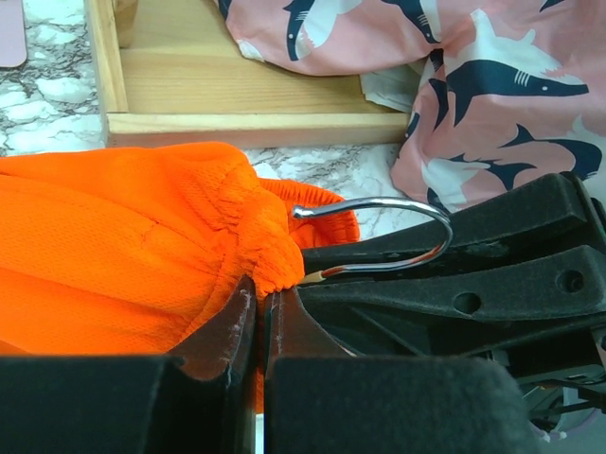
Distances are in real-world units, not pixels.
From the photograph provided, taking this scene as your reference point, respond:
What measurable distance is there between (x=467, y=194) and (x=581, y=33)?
0.640 feet

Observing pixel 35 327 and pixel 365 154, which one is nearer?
pixel 35 327

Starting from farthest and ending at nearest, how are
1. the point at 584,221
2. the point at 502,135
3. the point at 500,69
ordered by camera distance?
the point at 502,135, the point at 500,69, the point at 584,221

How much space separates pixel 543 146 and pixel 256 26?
29.2 cm

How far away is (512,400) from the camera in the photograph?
3.3cm

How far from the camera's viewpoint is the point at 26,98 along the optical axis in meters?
0.320

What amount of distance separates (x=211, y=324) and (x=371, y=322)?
93 mm

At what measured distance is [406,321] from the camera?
0.569 ft

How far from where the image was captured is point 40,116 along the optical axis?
32.2cm

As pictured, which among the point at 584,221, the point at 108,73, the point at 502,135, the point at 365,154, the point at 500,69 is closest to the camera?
the point at 584,221

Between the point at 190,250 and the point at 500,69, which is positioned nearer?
the point at 190,250

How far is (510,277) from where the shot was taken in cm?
14.6

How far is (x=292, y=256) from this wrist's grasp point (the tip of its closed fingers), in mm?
21

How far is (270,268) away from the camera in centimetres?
12.8

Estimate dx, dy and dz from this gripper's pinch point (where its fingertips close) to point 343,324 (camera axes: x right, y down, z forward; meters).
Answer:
(0.030, 0.021, 0.027)

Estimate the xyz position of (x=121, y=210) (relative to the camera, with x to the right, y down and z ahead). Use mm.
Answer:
(-69, -6, 154)

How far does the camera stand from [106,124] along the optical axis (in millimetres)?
307

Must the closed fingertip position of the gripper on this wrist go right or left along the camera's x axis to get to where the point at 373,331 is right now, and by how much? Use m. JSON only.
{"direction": "right", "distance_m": 0.043}

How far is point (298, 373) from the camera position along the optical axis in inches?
1.30

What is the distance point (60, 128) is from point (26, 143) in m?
0.028

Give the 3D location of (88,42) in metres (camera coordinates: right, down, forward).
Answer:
(-0.187, -0.161, 0.350)

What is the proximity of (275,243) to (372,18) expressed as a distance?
1.104 feet

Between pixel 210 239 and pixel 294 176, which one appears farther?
pixel 294 176

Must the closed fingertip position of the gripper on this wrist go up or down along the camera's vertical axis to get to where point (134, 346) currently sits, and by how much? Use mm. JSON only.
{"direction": "down", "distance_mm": 26}

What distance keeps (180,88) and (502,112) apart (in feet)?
0.943

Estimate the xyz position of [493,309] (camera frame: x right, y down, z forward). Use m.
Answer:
(0.067, 0.029, 0.144)

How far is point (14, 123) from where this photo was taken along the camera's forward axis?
0.313 m
